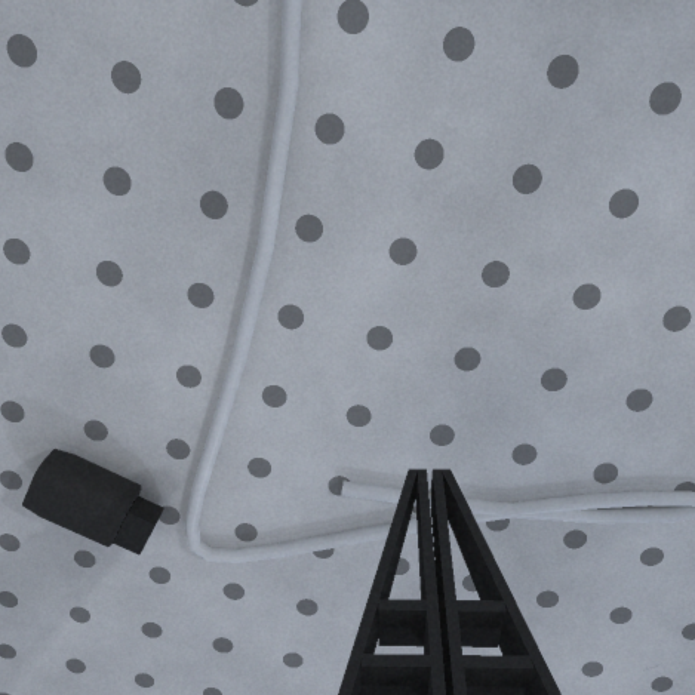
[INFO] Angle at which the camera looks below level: 67°
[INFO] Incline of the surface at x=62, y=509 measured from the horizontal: 0°
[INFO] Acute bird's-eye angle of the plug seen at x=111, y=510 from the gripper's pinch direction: 29°
